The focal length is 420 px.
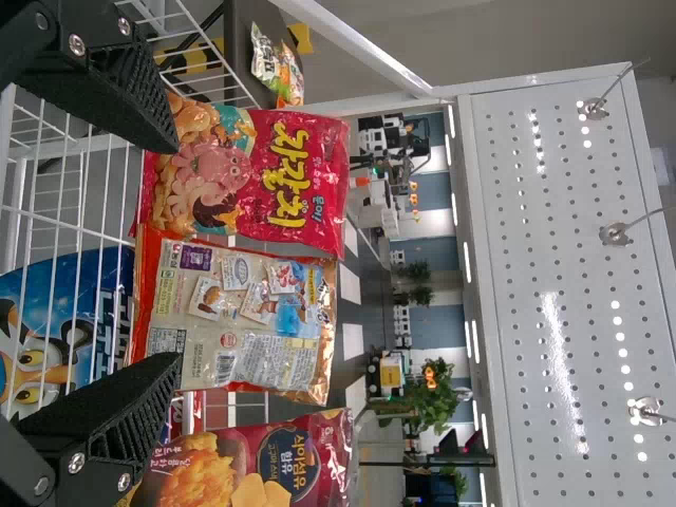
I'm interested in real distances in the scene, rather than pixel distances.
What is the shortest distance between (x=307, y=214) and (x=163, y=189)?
154 mm

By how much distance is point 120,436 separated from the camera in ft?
0.357

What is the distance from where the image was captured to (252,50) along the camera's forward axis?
127.4 centimetres

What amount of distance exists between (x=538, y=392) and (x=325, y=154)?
0.352 meters

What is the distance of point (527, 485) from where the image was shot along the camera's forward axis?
401mm

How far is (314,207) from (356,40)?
180 mm

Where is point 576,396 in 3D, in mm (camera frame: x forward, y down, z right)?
(411, 145, 232)

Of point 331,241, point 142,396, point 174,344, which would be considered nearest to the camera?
point 142,396

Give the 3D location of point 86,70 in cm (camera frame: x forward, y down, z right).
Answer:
(10.6, -4.7, -6.6)

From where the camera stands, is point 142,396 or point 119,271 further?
point 119,271

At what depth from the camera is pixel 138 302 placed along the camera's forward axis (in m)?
0.403

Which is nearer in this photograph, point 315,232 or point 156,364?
point 156,364

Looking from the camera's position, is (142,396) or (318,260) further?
(318,260)

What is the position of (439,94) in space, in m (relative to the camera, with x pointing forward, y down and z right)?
(0.497, -0.188, 0.116)

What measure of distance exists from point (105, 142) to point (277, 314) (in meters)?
0.366

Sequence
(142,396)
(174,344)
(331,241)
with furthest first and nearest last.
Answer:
(331,241) > (174,344) > (142,396)

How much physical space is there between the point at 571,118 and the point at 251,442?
0.486 metres

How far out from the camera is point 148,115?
0.436ft

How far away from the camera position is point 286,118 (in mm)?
505

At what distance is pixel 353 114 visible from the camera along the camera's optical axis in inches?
20.40

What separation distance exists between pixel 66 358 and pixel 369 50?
0.443 metres

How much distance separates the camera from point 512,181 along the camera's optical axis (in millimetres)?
462

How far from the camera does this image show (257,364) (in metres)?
0.428
